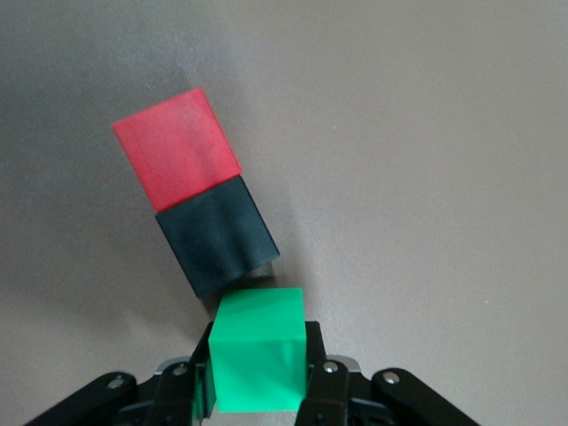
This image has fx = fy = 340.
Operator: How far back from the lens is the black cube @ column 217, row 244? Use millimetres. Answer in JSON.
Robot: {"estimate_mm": 124}
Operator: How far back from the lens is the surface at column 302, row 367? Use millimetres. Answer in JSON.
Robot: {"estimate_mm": 126}
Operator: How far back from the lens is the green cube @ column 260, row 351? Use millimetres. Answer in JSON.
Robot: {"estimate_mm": 126}
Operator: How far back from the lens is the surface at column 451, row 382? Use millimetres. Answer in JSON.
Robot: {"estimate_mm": 191}
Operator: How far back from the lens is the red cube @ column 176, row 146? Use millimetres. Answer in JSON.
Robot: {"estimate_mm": 121}
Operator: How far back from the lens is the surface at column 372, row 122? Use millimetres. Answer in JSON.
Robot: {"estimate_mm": 177}
